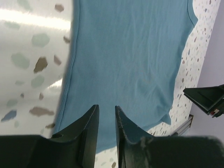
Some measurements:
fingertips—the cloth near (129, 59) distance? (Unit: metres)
0.140

